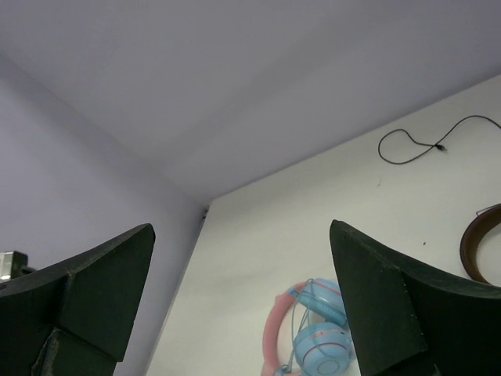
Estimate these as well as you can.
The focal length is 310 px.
What's the sideways correction so the jaws line up with the headphones at column 322, row 352? (in centimeters) Count right as positive.
10.7
How far away does the headphones at column 322, row 352 sit from the point where this was shot? (in centimeters)
44.2
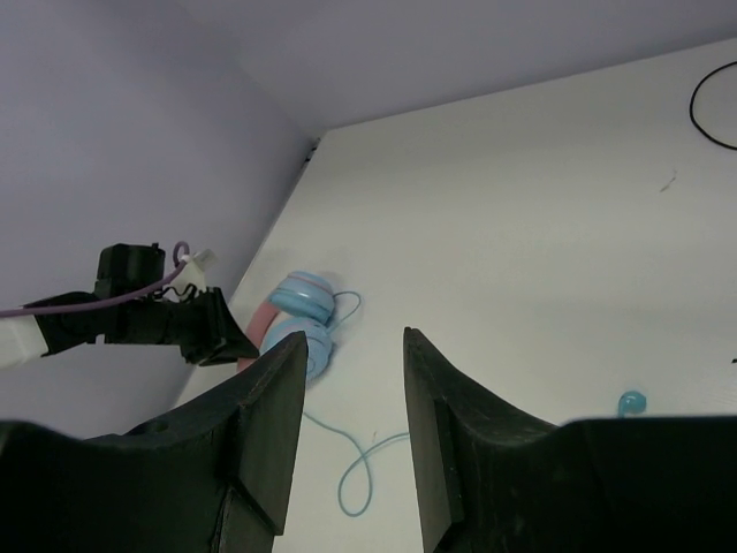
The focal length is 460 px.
What's the sideways correction so the jaws line up with the headphones at column 305, row 296? (in centimeters) Positive means right.
-7.7
How far away does the headphones at column 305, row 296 sit from the point where this was shot? (in centimeters)
58.6
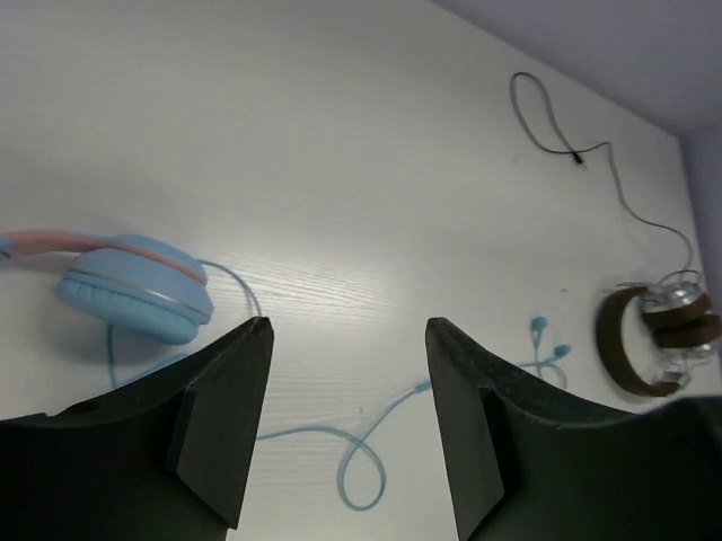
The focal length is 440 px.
What's the sideways correction so the jaws line up with the pink headband? (in centimeters) Use signs: + is right.
-19.5
How far away does the pink headband sit from the point where this was shot? (in centimeters)
26.6
